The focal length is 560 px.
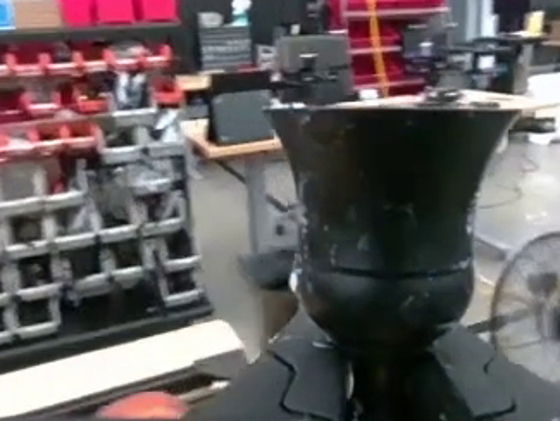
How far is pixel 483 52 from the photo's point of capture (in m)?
4.900

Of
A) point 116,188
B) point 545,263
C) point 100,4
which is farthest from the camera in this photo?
point 116,188

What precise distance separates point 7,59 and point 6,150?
0.994 ft

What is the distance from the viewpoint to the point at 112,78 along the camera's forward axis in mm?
1998

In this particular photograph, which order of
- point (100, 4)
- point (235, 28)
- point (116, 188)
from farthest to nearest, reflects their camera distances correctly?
point (235, 28)
point (116, 188)
point (100, 4)

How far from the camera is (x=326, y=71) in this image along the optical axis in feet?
9.627

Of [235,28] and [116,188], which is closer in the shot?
[116,188]

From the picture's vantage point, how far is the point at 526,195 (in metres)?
3.641

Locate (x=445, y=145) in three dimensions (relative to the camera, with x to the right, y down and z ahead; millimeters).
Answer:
(22, -8, 72)

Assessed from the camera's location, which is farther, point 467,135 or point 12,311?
point 12,311

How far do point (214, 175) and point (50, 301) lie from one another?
257.4 centimetres

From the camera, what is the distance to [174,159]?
2108 millimetres

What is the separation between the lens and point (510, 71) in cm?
500.2

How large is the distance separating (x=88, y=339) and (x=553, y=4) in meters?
5.420

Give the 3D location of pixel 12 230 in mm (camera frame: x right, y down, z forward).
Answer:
(-949, 71, 2023)

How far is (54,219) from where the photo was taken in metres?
2.038

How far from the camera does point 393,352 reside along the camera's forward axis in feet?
0.250

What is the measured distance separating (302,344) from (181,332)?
25.86 inches

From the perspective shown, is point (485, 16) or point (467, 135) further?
point (485, 16)

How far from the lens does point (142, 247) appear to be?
7.102 feet

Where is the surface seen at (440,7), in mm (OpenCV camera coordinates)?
(1433, -1805, 4890)

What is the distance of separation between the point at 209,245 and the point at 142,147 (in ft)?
3.945

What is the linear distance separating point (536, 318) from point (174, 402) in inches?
56.79
